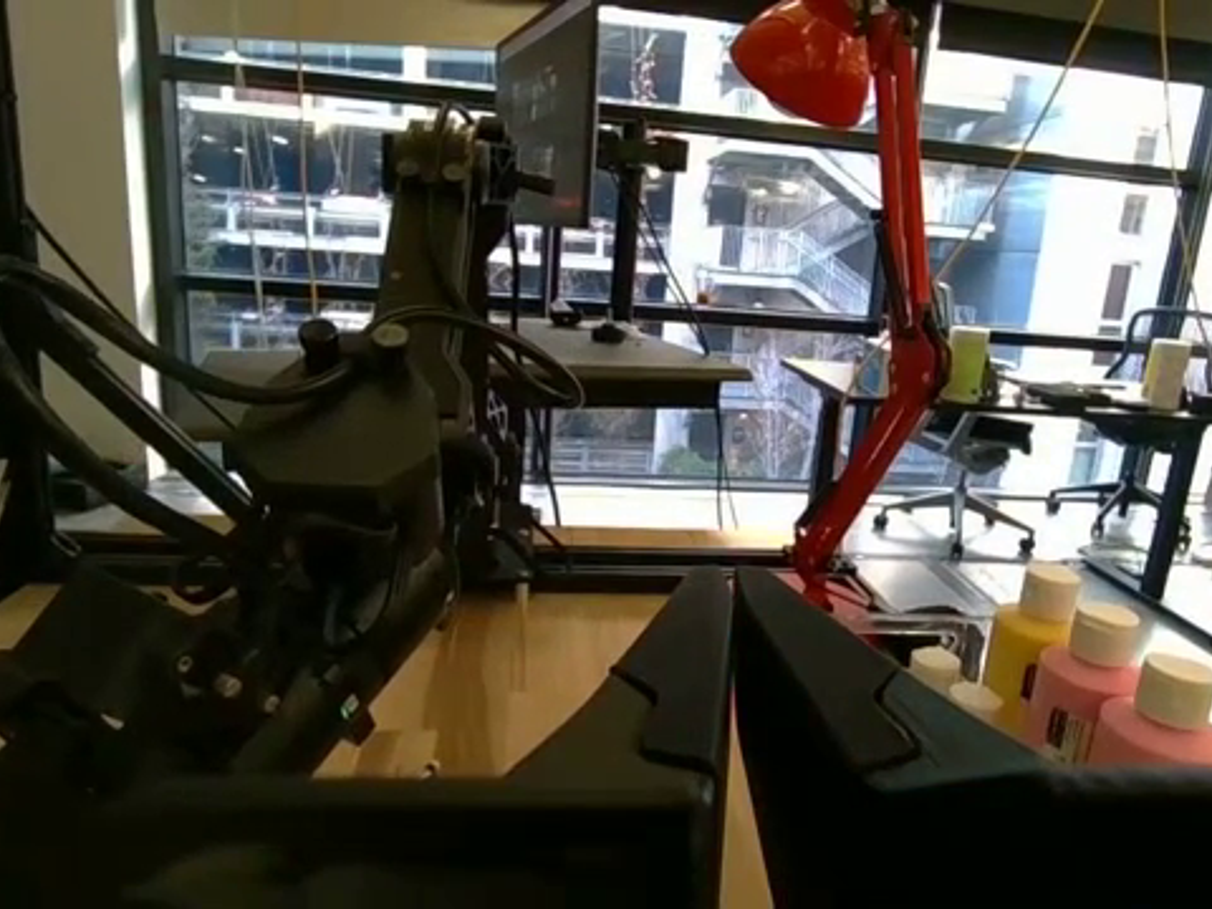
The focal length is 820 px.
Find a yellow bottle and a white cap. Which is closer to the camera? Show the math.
Yellow bottle: at (1031, 629), depth ≈ 42.0 cm
White cap: at (1177, 690), depth ≈ 32.3 cm
Depths: 32.3 < 42.0
Closer to the camera: white cap
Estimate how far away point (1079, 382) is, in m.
2.968
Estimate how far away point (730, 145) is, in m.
3.405
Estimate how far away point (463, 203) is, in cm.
44.1
